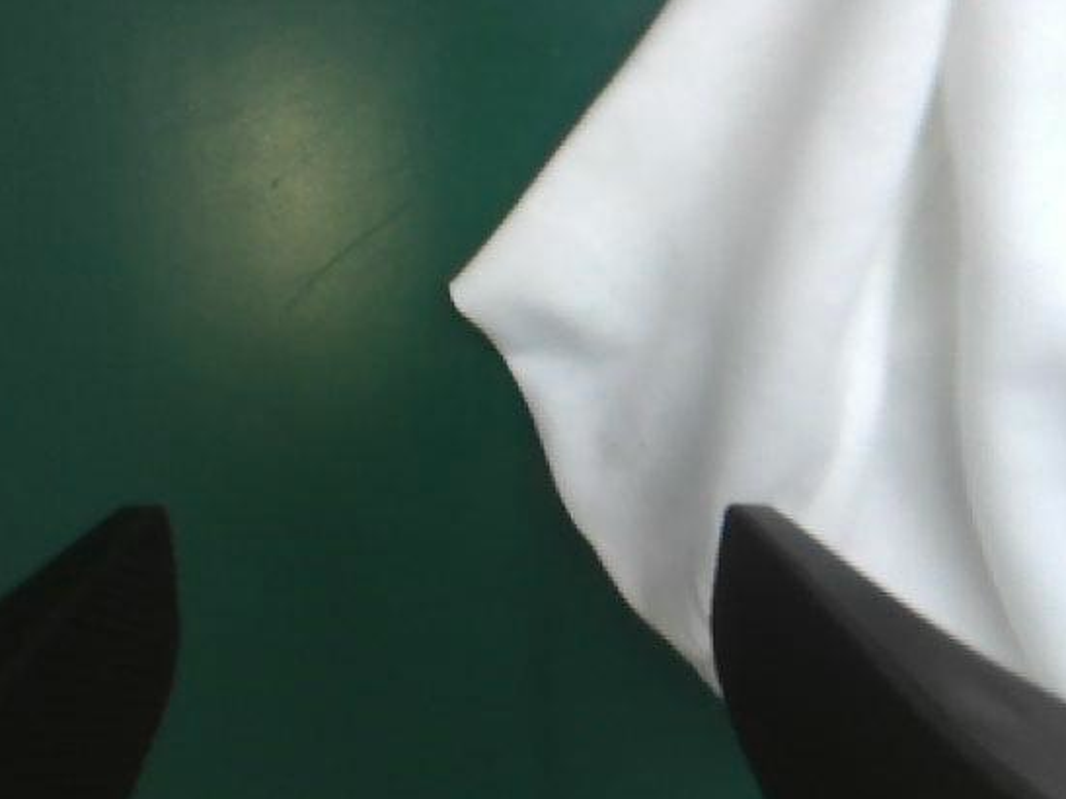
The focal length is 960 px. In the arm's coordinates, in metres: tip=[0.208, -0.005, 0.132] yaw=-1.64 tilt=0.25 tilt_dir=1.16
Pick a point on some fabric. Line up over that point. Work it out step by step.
Fabric: pixel (776, 285)
Where the gripper would land: (525, 405)
Error right in the picture ≈ 0.041 m
Error up in the picture ≈ 0.024 m
Picture right, in the arm's axes = (cos(yaw), sin(yaw)) = (cos(-1.64), sin(-1.64)) = (-0.069, -0.998)
Picture up, in the arm's axes = (-sin(yaw), cos(yaw)) = (0.998, -0.069)
Move = error right × picture right + error up × picture up = 0.041 × (-0.069, -0.998) + 0.024 × (0.998, -0.069) = (0.021, -0.043) m
New position = tip + move = (0.208, -0.005) + (0.021, -0.043) = (0.229, -0.048) m
Distance to move = √(0.021² + (-0.043)²) = 0.048 m
Already lined up (within 0.02 m)? 0.048 ≥ 0.02, so no
